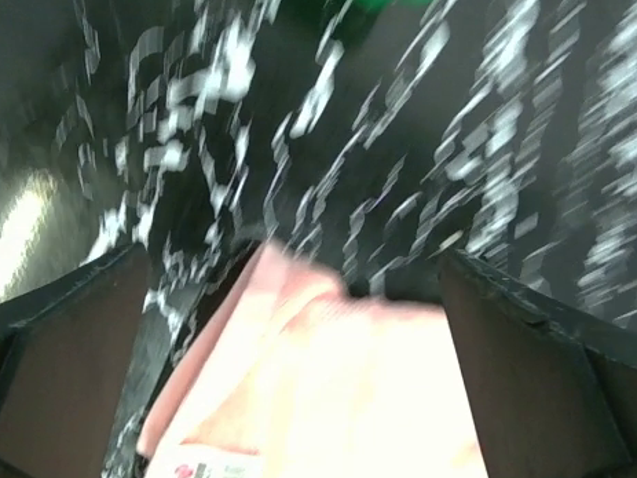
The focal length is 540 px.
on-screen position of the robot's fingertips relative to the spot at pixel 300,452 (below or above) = Above.
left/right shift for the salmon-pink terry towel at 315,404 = Right 0.4 inches.
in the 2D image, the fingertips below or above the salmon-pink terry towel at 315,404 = Above.
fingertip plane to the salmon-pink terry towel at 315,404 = 1.1 inches.
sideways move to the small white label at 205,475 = Left 2.0 inches.
